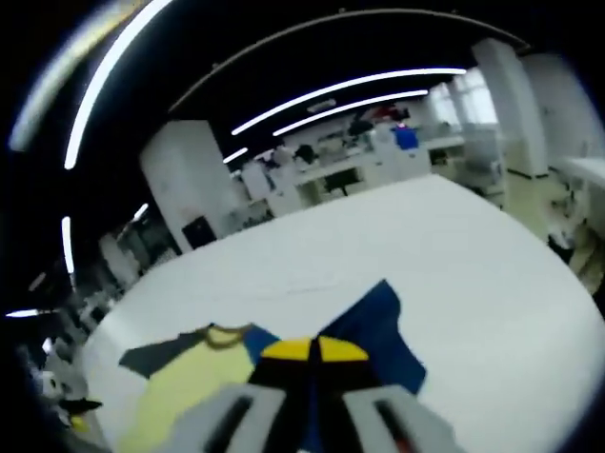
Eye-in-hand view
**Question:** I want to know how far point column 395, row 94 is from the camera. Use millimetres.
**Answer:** 4741

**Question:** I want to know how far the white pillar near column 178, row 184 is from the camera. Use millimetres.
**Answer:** 2466

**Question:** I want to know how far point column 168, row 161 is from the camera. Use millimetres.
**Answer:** 2372

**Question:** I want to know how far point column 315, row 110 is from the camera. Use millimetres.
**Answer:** 5389

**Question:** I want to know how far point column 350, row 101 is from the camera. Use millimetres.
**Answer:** 5171

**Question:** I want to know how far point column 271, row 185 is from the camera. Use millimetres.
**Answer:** 2493

